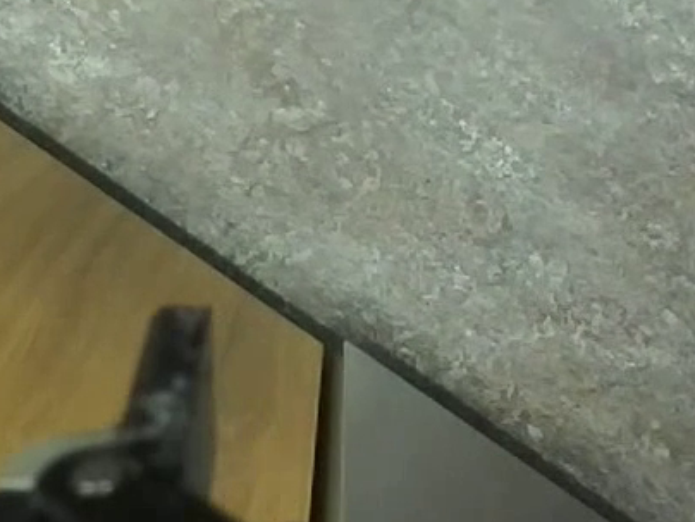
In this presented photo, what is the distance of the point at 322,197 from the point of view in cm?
119.7

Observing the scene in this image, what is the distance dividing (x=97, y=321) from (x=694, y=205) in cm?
60.6

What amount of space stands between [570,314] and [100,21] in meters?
0.53

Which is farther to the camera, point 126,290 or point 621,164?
point 621,164

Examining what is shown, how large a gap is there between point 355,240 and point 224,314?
0.715 feet

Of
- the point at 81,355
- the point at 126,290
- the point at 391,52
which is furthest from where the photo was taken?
the point at 391,52

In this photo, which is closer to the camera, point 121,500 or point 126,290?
point 121,500

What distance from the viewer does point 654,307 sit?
122.2 centimetres

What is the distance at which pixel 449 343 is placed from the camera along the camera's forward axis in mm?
1233

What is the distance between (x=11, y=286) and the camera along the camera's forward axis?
2.697ft

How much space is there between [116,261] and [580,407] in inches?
20.20

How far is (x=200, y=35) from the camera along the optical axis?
3.804 feet

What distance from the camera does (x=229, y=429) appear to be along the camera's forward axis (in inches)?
33.56

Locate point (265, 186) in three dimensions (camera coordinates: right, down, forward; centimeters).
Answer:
(-7.8, -7.1, 119.5)

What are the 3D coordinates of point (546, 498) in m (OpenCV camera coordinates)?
(0.166, 0.198, 1.078)

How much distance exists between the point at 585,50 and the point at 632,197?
5.73 inches

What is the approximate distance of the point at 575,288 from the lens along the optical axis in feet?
3.99

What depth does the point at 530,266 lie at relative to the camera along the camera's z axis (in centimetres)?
121.1

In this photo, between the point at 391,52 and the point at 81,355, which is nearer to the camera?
the point at 81,355

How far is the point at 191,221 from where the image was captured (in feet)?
3.95

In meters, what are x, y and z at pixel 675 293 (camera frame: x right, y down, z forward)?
(0.311, 0.030, 1.218)

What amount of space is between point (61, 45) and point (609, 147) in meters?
0.52

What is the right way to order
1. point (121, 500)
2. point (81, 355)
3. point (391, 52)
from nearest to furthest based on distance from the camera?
point (121, 500) → point (81, 355) → point (391, 52)
